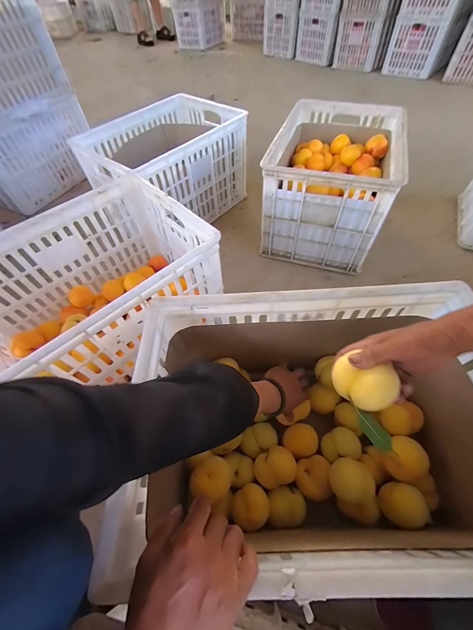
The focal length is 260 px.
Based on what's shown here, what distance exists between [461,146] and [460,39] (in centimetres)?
94.4

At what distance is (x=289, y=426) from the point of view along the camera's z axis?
52.9 centimetres

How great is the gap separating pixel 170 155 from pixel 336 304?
63.3 centimetres

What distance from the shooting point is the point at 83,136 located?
0.822 m

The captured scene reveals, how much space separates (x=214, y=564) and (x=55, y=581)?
12.1 centimetres

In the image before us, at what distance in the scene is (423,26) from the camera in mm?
1576

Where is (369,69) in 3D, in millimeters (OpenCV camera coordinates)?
(976, -1807, 1888)

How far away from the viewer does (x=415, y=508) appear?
400mm

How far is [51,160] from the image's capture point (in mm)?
1103

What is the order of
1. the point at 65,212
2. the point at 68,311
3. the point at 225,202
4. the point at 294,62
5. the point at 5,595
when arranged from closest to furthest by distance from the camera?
the point at 5,595 → the point at 65,212 → the point at 68,311 → the point at 225,202 → the point at 294,62

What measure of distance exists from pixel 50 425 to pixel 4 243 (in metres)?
0.570

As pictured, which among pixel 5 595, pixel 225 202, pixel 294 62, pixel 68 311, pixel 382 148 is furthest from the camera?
pixel 294 62

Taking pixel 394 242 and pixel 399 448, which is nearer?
pixel 399 448

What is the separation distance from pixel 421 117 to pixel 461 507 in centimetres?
171.3

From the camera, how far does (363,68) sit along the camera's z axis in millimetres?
1895

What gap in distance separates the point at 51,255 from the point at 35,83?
0.998 metres

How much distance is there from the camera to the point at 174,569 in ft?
0.697

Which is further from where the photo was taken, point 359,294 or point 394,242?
point 394,242

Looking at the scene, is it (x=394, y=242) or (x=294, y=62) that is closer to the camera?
(x=394, y=242)

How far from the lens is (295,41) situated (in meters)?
2.017

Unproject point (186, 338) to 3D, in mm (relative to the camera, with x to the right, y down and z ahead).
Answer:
(-92, 44, 473)

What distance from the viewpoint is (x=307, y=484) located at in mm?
461

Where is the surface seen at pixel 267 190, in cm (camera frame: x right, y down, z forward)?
(8.3, -34.0, 70.2)
